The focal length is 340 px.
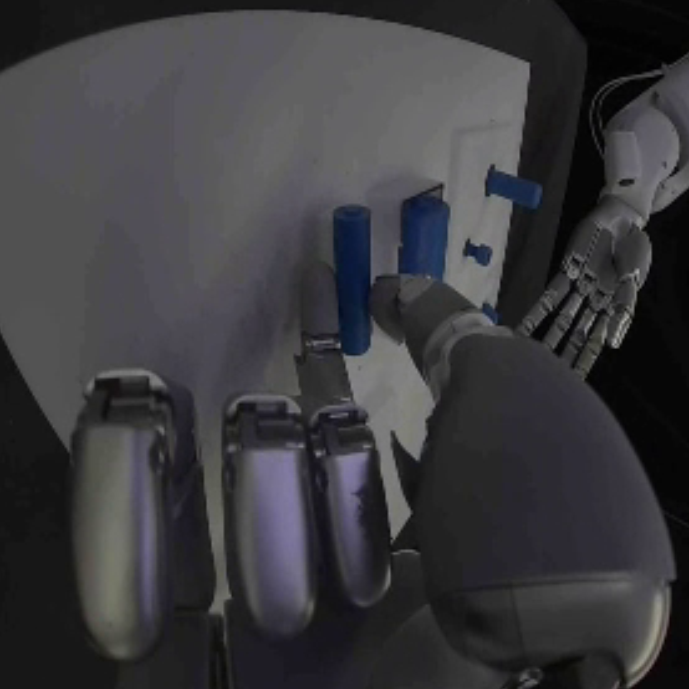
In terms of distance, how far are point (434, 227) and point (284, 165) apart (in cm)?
7.7

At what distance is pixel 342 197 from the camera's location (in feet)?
0.49

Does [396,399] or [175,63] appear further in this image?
[396,399]

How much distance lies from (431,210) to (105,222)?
0.14 m

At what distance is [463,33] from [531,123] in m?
0.19

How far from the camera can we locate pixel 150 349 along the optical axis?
105 mm

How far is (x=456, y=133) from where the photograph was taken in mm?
199

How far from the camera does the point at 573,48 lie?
1.223 feet

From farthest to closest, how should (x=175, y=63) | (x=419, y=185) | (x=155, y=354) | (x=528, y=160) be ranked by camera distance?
1. (x=528, y=160)
2. (x=419, y=185)
3. (x=155, y=354)
4. (x=175, y=63)

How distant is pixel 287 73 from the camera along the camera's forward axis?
0.11 meters

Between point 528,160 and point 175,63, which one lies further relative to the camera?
point 528,160

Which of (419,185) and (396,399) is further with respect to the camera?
(396,399)

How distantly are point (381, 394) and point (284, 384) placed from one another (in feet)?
0.29

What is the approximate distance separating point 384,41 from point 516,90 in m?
0.20

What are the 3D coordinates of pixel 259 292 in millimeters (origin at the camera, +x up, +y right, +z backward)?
(17, -34, -133)

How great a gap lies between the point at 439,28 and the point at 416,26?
0.95 inches

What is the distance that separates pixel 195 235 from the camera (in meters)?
0.11

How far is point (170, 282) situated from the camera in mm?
104

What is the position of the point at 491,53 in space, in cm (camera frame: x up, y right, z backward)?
(18.2, 10.5, -20.4)

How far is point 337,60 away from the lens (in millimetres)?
122

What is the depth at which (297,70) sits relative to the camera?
11.2 cm

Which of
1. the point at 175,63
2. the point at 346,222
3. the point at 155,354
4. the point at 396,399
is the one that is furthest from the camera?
the point at 396,399

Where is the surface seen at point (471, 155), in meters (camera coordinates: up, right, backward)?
(0.109, 0.087, -0.213)
